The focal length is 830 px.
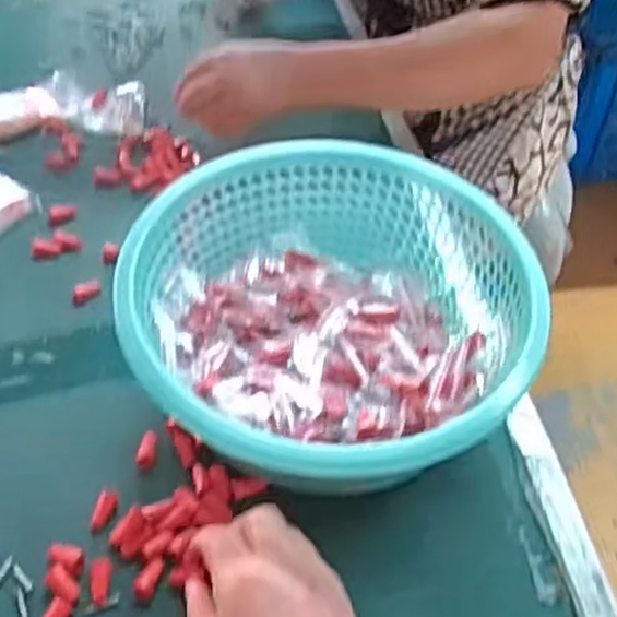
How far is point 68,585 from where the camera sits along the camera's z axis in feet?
1.631

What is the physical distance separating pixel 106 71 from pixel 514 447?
24.01 inches

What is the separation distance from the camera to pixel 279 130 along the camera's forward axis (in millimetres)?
809

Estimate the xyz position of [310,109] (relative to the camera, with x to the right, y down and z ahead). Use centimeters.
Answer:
(0.2, -19.2, 80.5)

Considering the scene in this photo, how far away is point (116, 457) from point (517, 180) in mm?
651

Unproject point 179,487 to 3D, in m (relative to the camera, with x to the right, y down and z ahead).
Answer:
(-0.084, 0.117, 0.546)

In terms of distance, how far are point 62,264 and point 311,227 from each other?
21.6 cm

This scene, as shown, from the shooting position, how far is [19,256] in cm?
71.0

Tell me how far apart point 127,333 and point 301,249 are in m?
0.190

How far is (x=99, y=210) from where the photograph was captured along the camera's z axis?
75.1 centimetres

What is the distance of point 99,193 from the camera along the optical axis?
76.7cm

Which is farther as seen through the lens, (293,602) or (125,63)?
(125,63)

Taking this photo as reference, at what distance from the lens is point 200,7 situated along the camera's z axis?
1025 millimetres

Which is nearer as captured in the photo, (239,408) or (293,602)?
(293,602)

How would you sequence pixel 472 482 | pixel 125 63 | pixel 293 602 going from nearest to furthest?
pixel 293 602
pixel 472 482
pixel 125 63

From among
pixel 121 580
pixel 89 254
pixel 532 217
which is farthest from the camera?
pixel 532 217

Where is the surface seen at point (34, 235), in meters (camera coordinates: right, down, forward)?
(-0.233, -0.062, 0.718)

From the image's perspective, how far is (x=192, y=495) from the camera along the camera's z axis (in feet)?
1.773

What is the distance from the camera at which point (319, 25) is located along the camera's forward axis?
1.026 m

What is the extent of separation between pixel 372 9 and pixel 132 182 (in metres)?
0.433

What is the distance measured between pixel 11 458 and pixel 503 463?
332 millimetres

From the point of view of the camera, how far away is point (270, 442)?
1.647 feet
